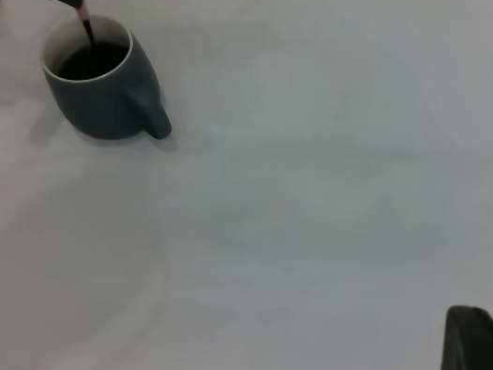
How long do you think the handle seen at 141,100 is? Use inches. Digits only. 2.3
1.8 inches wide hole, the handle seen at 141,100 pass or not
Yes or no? Yes.
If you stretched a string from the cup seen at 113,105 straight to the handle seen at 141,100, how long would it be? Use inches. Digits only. 1.1
